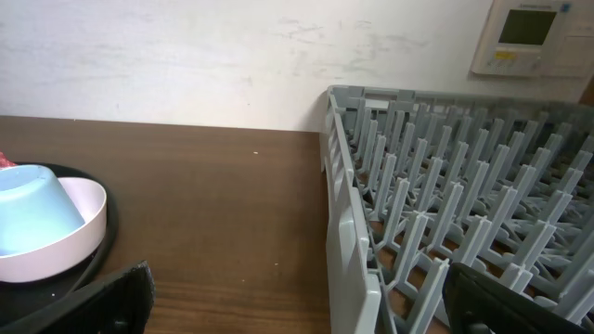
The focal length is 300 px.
Question: Between the dishwasher rack @ x=450, y=167 and the image centre, which has the larger pixel x-coordinate, the object or the centre?
Options: the object | the centre
Answer: the object

Question: In a horizontally flipped print of this photo, which half, left or right, should you tell a friend to check for the light-blue cup?
Options: left | right
Answer: right

Question: The light-blue cup would vanish from the frame earliest under a pan in which direction, left or right?
Options: right | left
Answer: right

Question: A puck slides from the dishwasher rack @ x=450, y=167 horizontally toward the right border of the image. Will it go over the image's central vertical line?
Options: yes | no
Answer: no

